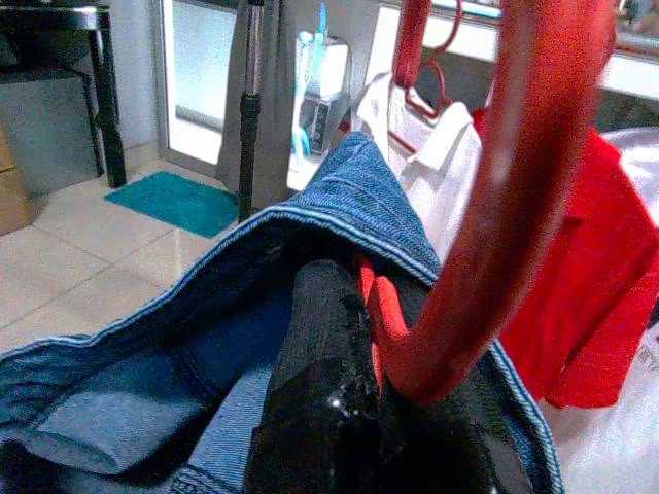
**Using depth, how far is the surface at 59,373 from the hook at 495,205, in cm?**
I get 12.9 cm.

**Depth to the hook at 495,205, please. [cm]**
Depth: 5.8 cm.

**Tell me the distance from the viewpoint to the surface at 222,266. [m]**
Close to 0.099 m.

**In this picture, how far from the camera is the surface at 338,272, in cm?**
7.9 cm.

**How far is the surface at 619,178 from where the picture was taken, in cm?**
Maybe 41.1 cm.

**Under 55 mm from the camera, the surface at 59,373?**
Nope.

